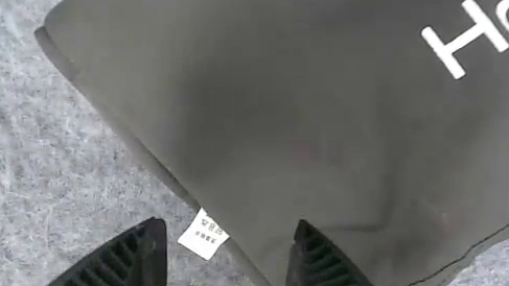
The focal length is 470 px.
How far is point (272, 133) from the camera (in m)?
0.150
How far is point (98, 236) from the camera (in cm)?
22.3
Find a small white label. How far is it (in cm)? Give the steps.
Pixel: (205, 235)
Opposite edges: (190, 226), (217, 249)
Apparent span = sqrt((217 - 190)^2 + (249 - 226)^2) = 35 px
Actual span: about 1.2 cm
Depth = focal length * actual span / apparent span = 470 * 1.2 / 35 = 16.1 cm
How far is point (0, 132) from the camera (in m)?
0.206
